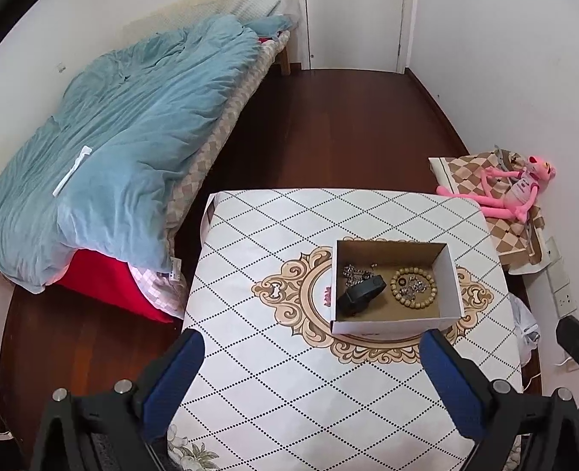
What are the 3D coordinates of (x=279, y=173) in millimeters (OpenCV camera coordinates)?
(-53, -300, 1250)

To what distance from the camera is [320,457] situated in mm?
259

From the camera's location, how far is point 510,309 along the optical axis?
0.330 meters

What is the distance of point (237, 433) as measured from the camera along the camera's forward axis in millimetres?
289

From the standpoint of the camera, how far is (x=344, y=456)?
25.6 cm

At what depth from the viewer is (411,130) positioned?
4.577 ft

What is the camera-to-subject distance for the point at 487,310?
0.341 metres

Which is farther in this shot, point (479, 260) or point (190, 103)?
point (190, 103)

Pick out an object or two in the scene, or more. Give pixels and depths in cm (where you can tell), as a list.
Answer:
- black wristband [360, 293]: 34.1 cm
- open cardboard box [447, 280]: 33.9 cm
- patterned table [308, 413]: 30.0 cm
- silver chain [351, 272]
- wooden bead bracelet [412, 287]
- blue duvet [114, 156]: 43.6 cm

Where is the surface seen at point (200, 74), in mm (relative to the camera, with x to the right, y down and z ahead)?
(-310, -547, 734)

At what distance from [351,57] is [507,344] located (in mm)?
2416

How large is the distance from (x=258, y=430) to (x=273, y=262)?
0.271 metres

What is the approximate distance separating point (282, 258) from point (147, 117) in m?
0.507

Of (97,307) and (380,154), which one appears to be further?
(380,154)

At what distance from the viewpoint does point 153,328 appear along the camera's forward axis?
2.822ft

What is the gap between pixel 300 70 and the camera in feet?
6.780

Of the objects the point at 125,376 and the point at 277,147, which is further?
the point at 277,147

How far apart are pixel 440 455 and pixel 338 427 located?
0.166 metres
